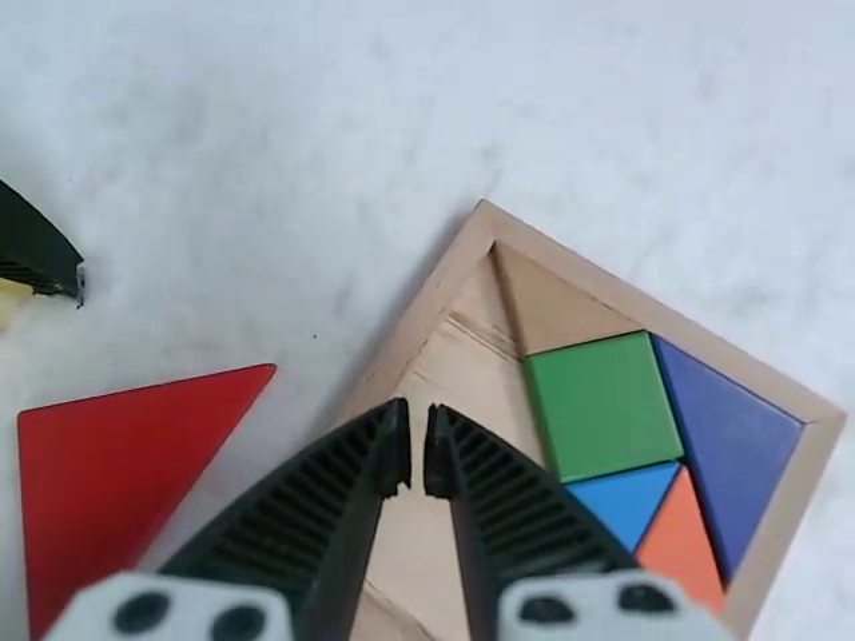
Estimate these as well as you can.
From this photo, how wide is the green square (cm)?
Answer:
3.5
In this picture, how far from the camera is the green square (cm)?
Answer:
15.9
